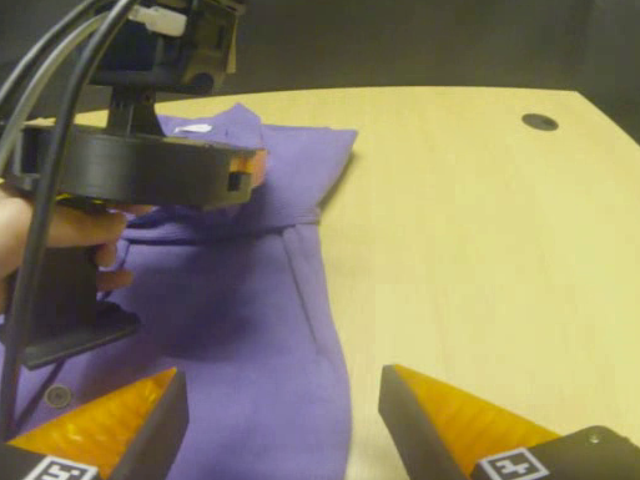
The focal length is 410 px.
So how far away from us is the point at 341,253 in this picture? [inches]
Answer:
Its depth is about 12 in.
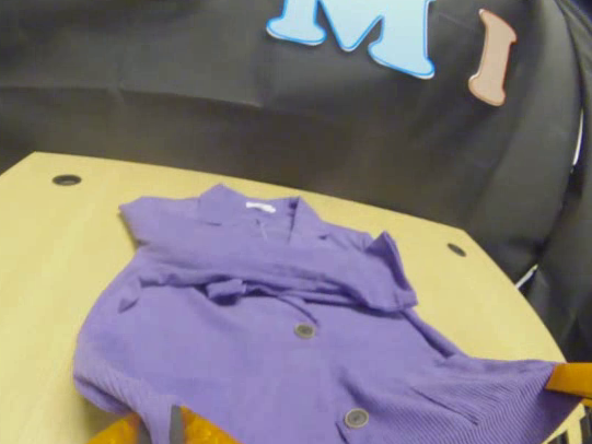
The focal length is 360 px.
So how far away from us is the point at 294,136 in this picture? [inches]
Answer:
Its depth is about 31 in.
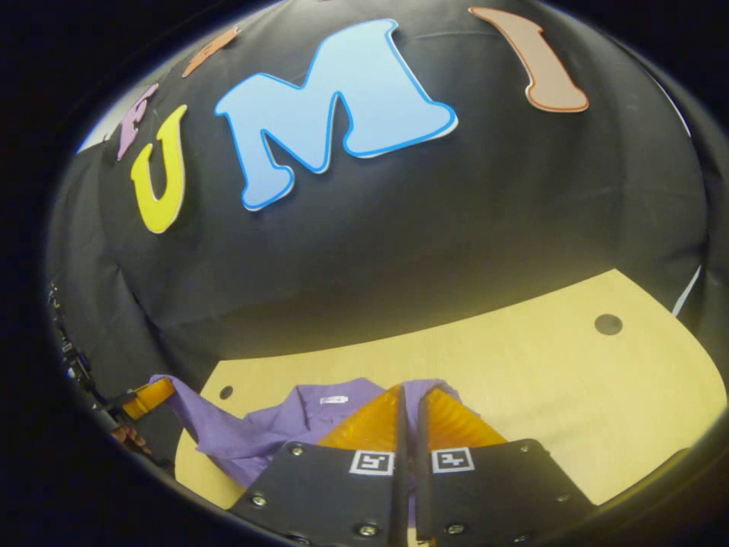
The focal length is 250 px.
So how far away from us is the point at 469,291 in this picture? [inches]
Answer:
Its depth is about 15 in.
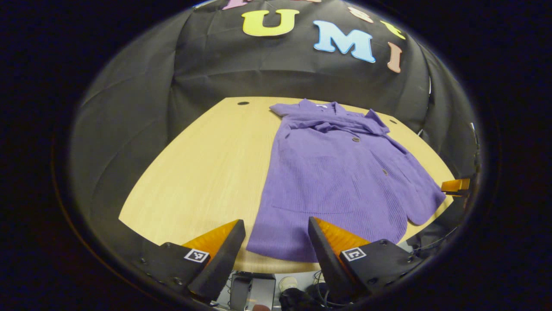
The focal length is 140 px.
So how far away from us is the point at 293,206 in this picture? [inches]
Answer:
Its depth is about 8 in.
